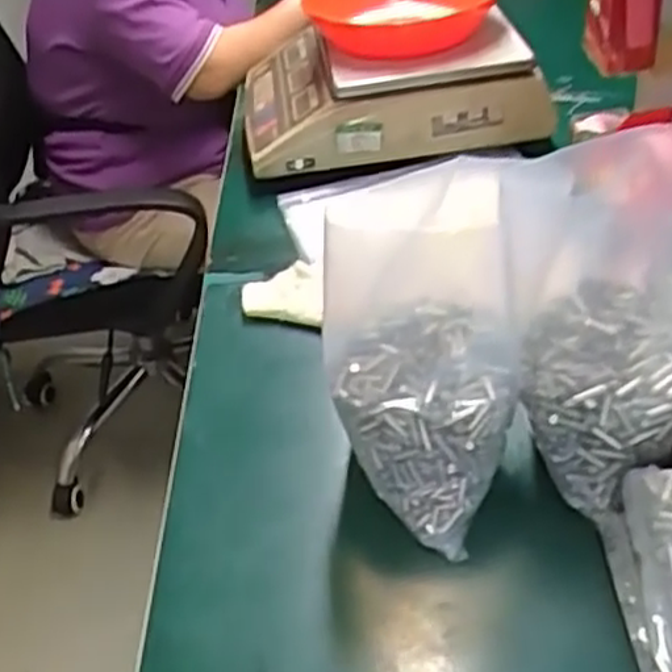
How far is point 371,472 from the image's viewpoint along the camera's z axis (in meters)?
0.58

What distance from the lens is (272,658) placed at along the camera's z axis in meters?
0.53

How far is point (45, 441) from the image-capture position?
1.67 metres

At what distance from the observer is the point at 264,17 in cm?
115.5

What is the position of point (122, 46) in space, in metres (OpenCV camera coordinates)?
(-0.263, -0.357, 1.092)

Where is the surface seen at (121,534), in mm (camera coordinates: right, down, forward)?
(-401, 371, 1663)

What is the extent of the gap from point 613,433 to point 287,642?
233mm

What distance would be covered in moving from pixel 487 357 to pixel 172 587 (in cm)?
25.2

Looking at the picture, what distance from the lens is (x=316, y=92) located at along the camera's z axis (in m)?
0.91

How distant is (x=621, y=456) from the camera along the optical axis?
542mm

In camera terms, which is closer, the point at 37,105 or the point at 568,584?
the point at 568,584

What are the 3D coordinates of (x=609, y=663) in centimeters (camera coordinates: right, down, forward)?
(15.6, 18.6, 50.8)

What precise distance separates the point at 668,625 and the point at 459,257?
249 millimetres

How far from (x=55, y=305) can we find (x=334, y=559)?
2.989ft

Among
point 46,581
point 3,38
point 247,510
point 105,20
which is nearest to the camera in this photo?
point 247,510

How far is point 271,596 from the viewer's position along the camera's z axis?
556 mm

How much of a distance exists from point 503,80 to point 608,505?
1.636 ft

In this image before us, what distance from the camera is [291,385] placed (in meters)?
0.70

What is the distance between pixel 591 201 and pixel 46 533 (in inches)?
54.56

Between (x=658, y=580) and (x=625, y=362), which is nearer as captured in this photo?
(x=658, y=580)

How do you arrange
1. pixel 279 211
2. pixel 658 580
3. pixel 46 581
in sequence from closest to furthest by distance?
1. pixel 658 580
2. pixel 279 211
3. pixel 46 581

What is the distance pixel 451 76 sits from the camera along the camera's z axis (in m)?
0.89

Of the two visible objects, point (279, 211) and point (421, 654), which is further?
point (279, 211)
